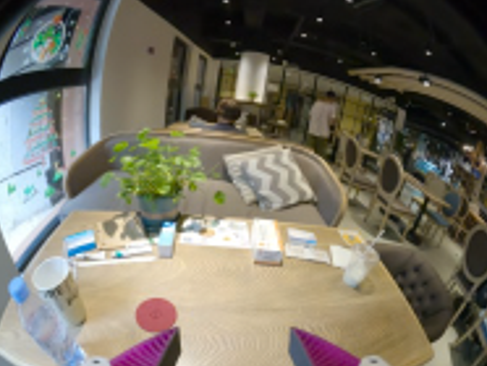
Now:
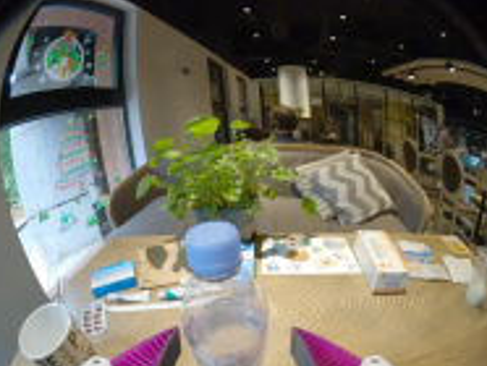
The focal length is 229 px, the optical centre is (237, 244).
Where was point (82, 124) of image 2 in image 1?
[51, 102]
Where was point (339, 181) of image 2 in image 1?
[265, 172]
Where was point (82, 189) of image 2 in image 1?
[43, 163]
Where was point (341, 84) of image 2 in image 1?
[302, 75]
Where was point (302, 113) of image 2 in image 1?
[255, 98]
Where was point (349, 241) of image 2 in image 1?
[249, 225]
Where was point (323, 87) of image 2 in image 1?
[283, 75]
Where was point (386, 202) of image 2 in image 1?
[306, 194]
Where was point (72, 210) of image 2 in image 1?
[34, 183]
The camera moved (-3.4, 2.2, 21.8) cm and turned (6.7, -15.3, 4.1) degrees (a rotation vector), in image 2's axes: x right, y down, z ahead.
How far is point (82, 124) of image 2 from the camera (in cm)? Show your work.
Match in image 1: (51, 102)
Lens distortion: too large to triangulate
Estimated depth ~ 101.9 cm
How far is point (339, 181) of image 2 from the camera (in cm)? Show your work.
Match in image 1: (265, 172)
Lens distortion: too large to triangulate
Estimated depth ~ 111.0 cm
